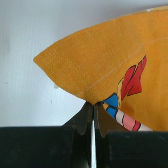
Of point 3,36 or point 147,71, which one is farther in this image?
point 147,71

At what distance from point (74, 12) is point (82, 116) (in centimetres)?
18.0

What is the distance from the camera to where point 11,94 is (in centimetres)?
26.5

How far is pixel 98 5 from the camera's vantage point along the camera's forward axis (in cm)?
21.4

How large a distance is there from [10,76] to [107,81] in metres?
0.18

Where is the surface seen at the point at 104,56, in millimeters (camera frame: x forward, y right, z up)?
(146, 22, 29)

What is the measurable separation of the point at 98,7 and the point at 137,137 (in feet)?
0.74

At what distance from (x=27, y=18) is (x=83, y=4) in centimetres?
8.7

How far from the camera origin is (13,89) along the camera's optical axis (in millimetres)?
262

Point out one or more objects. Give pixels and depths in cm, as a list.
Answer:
- cloth (137, 61): 20.0 cm

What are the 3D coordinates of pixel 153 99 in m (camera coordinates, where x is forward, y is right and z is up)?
(0.271, 0.137, -0.030)

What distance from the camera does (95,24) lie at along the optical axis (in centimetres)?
22.5

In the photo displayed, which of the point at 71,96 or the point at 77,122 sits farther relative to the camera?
the point at 71,96

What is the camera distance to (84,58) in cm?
13.2

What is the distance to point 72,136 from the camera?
38 mm

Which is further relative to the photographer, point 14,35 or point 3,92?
point 3,92

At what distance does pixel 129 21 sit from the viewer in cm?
20.5

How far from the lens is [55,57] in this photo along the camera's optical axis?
0.12 meters
